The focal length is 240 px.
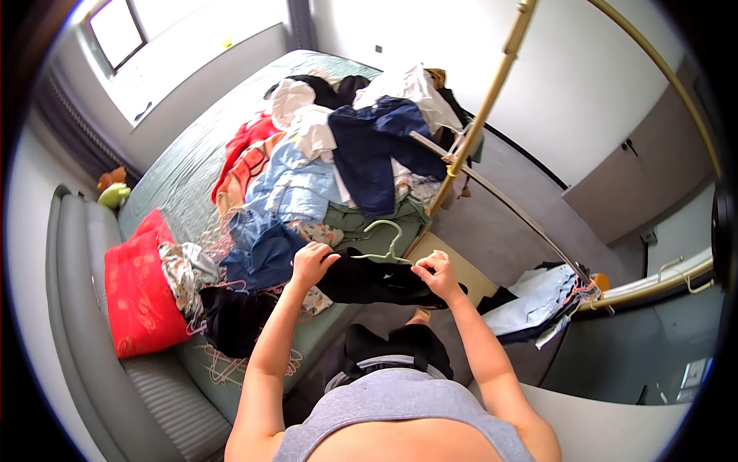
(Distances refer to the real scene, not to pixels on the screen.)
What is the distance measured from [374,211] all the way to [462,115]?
0.664 meters

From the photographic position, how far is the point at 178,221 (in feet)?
3.325

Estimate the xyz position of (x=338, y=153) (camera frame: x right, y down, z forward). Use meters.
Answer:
(-0.126, -0.327, 0.941)

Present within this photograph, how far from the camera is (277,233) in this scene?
854mm

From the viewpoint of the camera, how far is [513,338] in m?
0.770

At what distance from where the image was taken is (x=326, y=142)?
90.9 cm

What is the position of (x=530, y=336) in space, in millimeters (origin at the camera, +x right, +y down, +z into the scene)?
(651, 414, 719)

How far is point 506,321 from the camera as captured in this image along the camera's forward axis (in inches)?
33.75

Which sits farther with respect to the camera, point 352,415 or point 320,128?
point 320,128

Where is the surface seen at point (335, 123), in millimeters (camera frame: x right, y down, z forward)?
(-142, -461, 923)

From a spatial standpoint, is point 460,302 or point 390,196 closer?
point 460,302

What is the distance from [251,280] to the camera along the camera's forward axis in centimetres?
83.4

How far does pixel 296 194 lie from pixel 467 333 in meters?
0.760

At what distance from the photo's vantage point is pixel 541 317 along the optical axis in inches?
26.96

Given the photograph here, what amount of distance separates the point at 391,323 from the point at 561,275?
1.393 meters

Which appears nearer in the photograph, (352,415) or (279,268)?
(352,415)

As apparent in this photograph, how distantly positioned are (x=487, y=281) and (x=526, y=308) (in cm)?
49.3

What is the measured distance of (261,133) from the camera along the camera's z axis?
3.442 ft

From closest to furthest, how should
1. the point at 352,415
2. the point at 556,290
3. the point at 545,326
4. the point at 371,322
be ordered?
the point at 352,415 < the point at 545,326 < the point at 556,290 < the point at 371,322

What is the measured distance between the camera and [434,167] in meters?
0.983

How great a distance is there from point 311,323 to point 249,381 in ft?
1.877

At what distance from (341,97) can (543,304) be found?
4.472 ft

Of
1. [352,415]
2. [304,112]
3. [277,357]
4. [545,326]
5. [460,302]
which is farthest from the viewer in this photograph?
[304,112]
